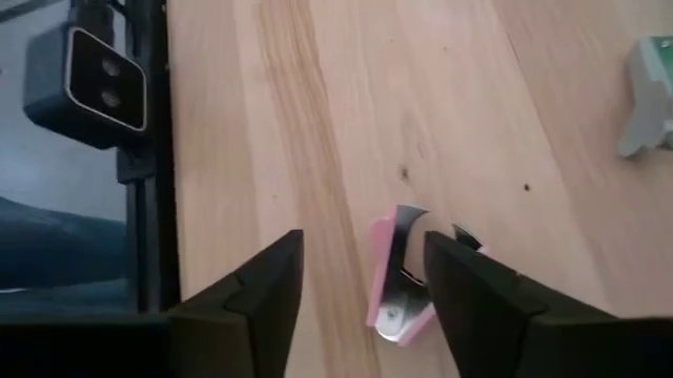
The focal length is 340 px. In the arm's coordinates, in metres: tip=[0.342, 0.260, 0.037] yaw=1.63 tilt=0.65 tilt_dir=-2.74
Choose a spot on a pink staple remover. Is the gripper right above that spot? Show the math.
Pink staple remover: at (403, 275)
Going straight down, the gripper lands at: (382, 252)
Offset right in the image ≈ 0.007 m
Offset up in the image ≈ -0.009 m
Image right, in the arm's axes = (cos(yaw), sin(yaw)) = (cos(1.63), sin(1.63)) = (-0.059, 0.998)
Image up, in the arm's axes = (-sin(yaw), cos(yaw)) = (-0.998, -0.059)
Move = offset right × image right + offset up × image up = 0.007 × (-0.059, 0.998) + (-0.009) × (-0.998, -0.059) = (0.009, 0.008) m
Goal = tip + move = (0.342, 0.260) + (0.009, 0.008) = (0.351, 0.268) m
Length of the move = √(0.009² + 0.008²) = 0.012 m
Lined up (within 0.02 m)? 0.012 < 0.02, so yes
